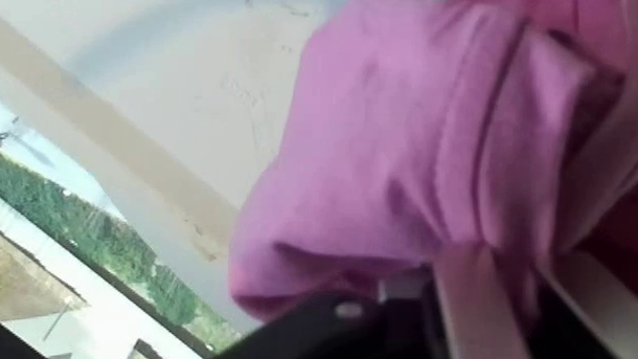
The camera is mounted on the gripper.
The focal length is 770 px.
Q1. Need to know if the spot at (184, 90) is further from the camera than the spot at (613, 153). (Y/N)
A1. Y

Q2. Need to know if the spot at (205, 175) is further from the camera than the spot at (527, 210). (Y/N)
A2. Y

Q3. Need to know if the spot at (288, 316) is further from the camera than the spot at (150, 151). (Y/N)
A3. N

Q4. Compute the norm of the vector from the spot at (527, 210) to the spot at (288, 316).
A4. 1.8 inches

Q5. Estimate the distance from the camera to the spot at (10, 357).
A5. 43.6 inches

